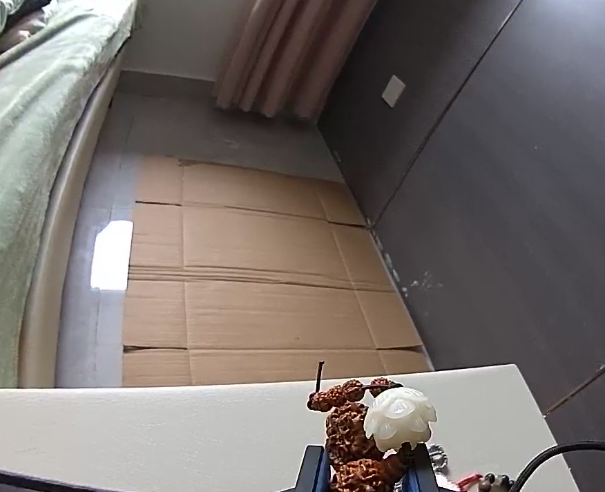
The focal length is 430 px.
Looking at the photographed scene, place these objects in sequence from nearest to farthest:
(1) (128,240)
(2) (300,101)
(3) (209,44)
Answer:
1. (1) (128,240)
2. (3) (209,44)
3. (2) (300,101)

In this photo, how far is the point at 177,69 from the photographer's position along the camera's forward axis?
1.470 meters

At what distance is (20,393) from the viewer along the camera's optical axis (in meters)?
0.194

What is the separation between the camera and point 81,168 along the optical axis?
0.762 metres

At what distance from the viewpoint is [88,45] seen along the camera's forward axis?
63.2 centimetres

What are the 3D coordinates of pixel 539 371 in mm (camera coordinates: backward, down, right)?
(-664, 214, 432)

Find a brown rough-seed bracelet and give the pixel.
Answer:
[363,489]

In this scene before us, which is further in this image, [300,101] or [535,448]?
[300,101]

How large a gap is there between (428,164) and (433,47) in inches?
14.75

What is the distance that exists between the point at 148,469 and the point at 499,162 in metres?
0.866

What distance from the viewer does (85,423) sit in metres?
0.198

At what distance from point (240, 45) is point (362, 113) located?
18.66 inches

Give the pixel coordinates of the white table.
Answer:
(152, 434)

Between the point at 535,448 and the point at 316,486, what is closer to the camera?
the point at 316,486

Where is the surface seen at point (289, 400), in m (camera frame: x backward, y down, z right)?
(-0.254, 0.096, -0.010)

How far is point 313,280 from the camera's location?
102.1 cm

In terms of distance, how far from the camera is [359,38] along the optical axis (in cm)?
151.0

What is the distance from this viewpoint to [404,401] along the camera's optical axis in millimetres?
106
